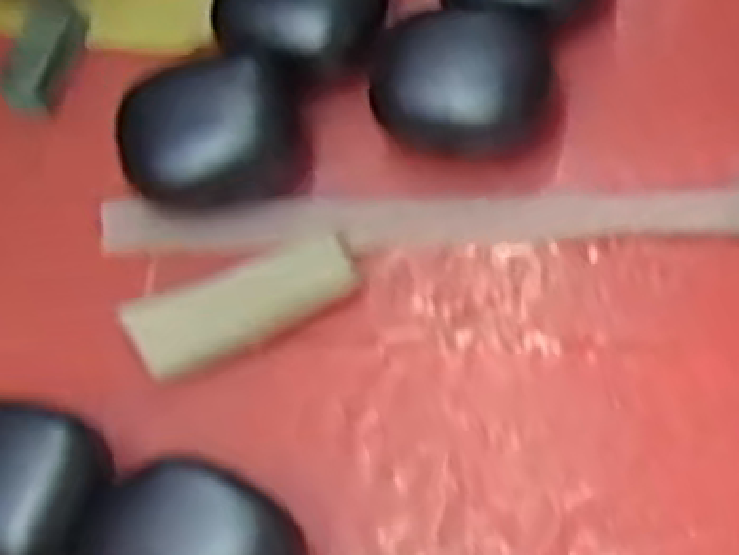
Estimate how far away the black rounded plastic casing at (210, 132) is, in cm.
37.9
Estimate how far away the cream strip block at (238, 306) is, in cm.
36.5
